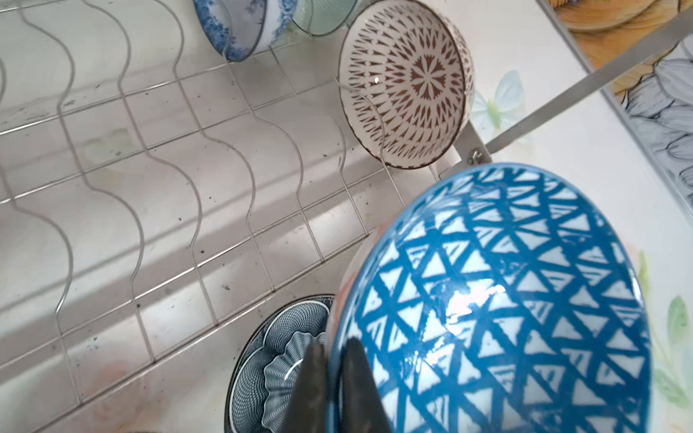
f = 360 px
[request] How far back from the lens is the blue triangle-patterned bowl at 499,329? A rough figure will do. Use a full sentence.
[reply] From the viewpoint of this photo, the blue triangle-patterned bowl at 499,329 is 15 centimeters away.
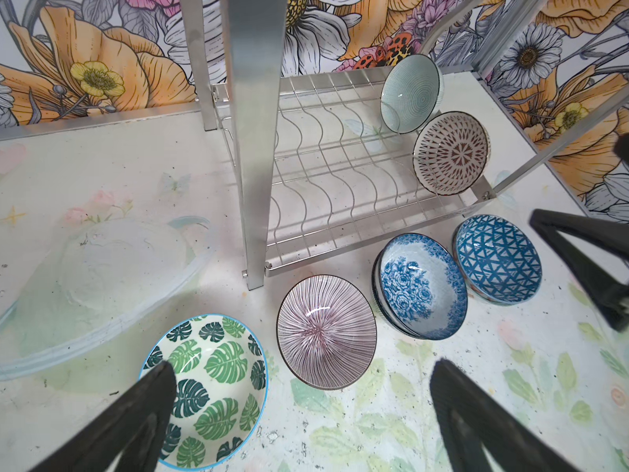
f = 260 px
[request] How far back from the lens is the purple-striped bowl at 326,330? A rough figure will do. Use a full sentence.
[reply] From the viewpoint of this photo, the purple-striped bowl at 326,330 is 34 centimeters away.
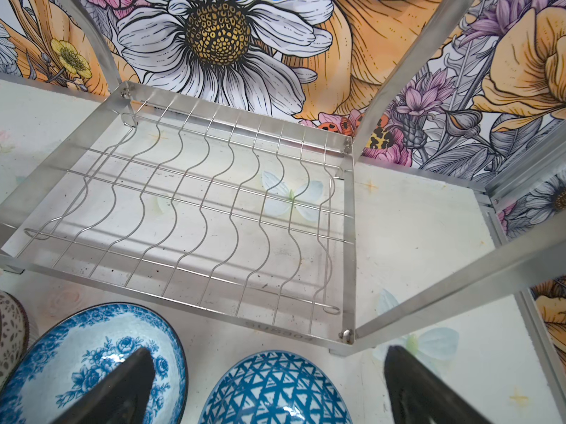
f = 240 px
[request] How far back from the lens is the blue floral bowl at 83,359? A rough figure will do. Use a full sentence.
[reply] From the viewpoint of this photo, the blue floral bowl at 83,359 is 18 centimeters away.
